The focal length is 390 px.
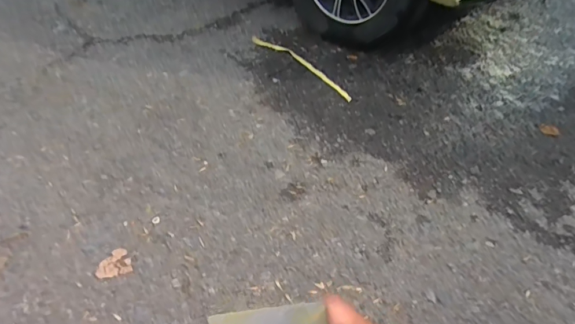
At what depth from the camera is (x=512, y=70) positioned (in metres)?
1.275

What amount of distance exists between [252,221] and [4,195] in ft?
1.895

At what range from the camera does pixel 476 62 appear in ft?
4.274

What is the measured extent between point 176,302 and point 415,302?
0.439 metres

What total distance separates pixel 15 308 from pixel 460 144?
104.9 centimetres

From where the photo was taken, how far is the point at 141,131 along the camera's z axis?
41.68 inches

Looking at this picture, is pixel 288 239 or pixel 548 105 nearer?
pixel 288 239

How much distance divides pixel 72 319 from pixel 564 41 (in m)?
1.705

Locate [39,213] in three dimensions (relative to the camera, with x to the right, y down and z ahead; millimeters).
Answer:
(-551, 113, 865)

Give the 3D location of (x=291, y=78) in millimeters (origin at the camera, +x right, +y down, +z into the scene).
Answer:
(14, -264, 1233)

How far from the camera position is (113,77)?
123.9 cm

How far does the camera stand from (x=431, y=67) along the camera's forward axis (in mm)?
1282

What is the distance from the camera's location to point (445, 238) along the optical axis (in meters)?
0.818

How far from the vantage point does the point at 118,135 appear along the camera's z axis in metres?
1.047

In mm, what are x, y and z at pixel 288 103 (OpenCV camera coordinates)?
(4, -172, 1143)

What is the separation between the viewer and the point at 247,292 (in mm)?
730

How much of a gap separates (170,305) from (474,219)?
65.0 cm

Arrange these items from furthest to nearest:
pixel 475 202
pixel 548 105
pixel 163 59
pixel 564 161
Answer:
pixel 163 59 > pixel 548 105 > pixel 564 161 > pixel 475 202

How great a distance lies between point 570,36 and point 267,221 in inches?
53.06

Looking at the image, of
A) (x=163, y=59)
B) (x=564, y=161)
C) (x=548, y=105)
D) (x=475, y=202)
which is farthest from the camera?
(x=163, y=59)

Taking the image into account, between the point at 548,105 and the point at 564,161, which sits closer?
the point at 564,161

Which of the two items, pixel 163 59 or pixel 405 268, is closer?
pixel 405 268

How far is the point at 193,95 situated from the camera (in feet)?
3.846
